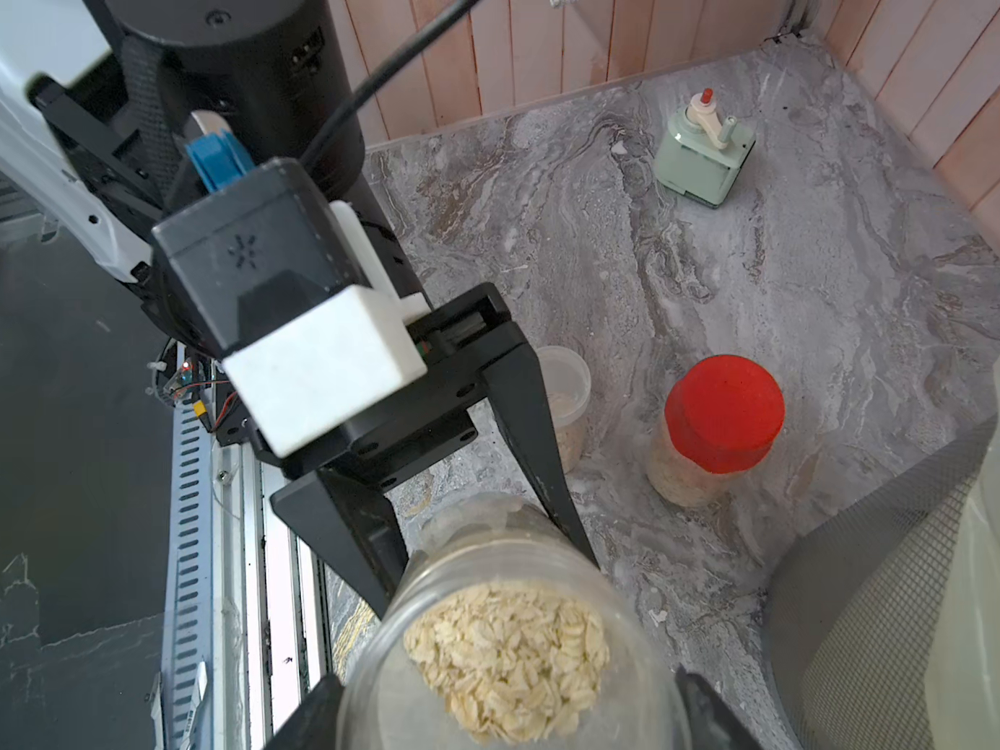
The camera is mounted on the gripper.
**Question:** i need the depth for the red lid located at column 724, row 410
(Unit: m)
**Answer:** 0.307 meters

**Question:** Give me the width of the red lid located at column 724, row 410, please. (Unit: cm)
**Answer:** 6.6 centimeters

